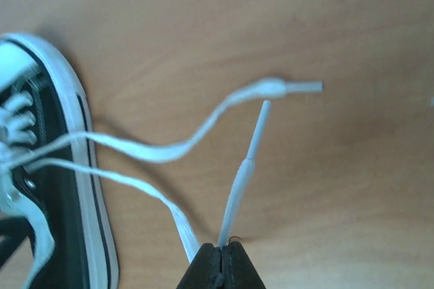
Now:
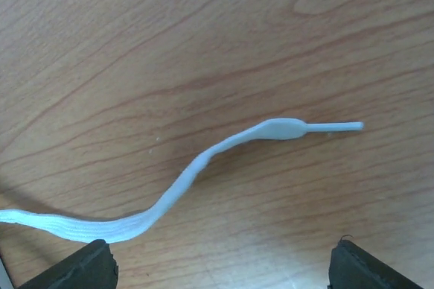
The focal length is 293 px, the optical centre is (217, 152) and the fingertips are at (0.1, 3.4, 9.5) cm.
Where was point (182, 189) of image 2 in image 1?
[209, 127]
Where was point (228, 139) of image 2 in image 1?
[240, 96]
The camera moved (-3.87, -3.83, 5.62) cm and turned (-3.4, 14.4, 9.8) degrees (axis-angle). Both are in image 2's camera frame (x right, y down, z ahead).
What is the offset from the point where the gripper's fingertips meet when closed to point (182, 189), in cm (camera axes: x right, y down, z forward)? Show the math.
In image 1: (209, 127)
Lens distortion: small
Without the rotation = (209, 127) rotated by (3.4, -14.4, -9.8) degrees = (127, 116)
Parallax in y = 116 - 189 = -73 px
Pixels from centre = 116 - 152 = -36 px
Depth = (focal length * move down - pixels from centre * move ahead) / parallax = (293 * (-3.83) - (-36) * 5.62) / (-73) = (-1122.19 - (-202.32)) / (-73) = -919.87 / (-73) = 12.6 cm
Right of the camera = (x - centre x) * depth / focal length = (182 - 217) * 12.6 / 293 = -1.5 cm
Down from the camera = (y - centre y) * depth / focal length = (189 - 152) * 12.6 / 293 = 1.6 cm
From the fingertips = (right, down, depth) - fingertips = (-1.5, 1.6, 12.6) - (0.1, 3.4, 9.5) = (-1.6, -1.8, 3.1) cm
Is that point where the fingertips would close? no
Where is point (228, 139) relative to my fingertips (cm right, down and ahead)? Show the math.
In image 1: (240, 96)
Lens distortion: small
Without the rotation = (240, 96) rotated by (3.4, -14.4, -9.8) degrees = (154, 80)
Parallax in x = 154 - 228 = -74 px
Pixels from centre = 154 - 217 = -63 px
Depth = (focal length * move right - pixels from centre * move ahead) / parallax = (293 * (-3.87) - (-63) * 5.62) / (-74) = (-1133.91 - (-354.06)) / (-74) = -779.85 / (-74) = 10.5 cm
Right of the camera = (x - centre x) * depth / focal length = (228 - 217) * 10.5 / 293 = 0.4 cm
Down from the camera = (y - centre y) * depth / focal length = (139 - 152) * 10.5 / 293 = -0.5 cm
From the fingertips = (right, down, depth) - fingertips = (0.4, -0.5, 10.5) - (0.1, 3.4, 9.5) = (0.3, -3.9, 1.0) cm
Is that point where the fingertips would close? no
